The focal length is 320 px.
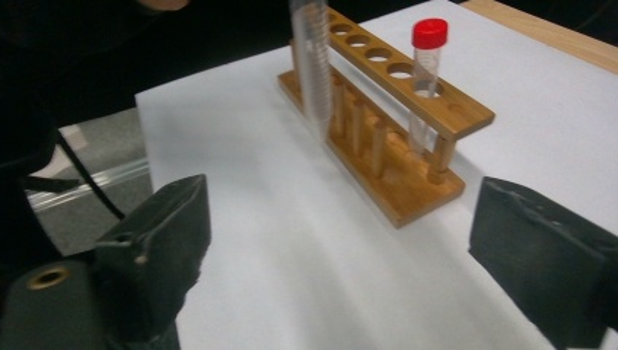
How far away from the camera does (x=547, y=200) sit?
0.074 m

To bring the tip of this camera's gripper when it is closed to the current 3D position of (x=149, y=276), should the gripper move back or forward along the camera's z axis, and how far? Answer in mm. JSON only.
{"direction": "back", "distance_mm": 50}

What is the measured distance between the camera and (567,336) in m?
0.064

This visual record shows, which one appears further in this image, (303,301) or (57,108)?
(57,108)

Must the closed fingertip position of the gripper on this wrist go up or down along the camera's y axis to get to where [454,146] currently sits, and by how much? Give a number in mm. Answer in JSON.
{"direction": "up", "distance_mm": 27}

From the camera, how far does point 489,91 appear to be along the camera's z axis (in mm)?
354

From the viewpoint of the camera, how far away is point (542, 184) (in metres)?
0.265

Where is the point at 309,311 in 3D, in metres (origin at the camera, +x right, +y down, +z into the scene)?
(0.001, 0.093, 0.216)

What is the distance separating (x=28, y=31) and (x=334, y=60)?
0.315m

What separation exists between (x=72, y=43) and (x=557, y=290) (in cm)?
28.9

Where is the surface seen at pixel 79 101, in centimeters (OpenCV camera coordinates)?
(-85.2, -27.2, 117.0)

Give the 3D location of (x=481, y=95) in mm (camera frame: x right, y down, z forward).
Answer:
(192, -88, 350)

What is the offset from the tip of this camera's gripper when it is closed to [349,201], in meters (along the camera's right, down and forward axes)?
(0.026, 0.017, 0.161)

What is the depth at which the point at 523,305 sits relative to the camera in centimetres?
7.4

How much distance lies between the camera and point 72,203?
1169 mm

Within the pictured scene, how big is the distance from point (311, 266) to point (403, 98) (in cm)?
14.0

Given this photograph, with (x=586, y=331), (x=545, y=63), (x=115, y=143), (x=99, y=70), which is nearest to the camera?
(x=586, y=331)

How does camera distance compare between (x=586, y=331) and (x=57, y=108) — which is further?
(x=57, y=108)

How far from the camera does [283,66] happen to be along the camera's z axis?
433 mm

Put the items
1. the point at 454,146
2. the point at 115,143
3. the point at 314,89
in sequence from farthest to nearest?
the point at 115,143 → the point at 454,146 → the point at 314,89

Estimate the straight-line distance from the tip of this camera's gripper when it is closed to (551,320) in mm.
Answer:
67

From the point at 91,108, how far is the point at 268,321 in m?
1.324

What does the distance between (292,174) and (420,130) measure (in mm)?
121

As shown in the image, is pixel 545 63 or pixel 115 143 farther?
pixel 115 143

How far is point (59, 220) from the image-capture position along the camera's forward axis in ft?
3.669

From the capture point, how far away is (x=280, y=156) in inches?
12.49

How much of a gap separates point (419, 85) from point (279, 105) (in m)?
0.191
